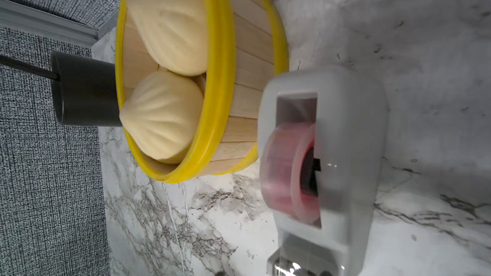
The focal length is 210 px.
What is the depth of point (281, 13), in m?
0.150
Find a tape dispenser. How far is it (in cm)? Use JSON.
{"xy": [353, 149], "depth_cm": 9.2}
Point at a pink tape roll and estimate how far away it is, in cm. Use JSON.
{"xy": [285, 171], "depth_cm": 9.1}
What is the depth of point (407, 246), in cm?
11.4
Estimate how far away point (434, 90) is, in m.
0.101
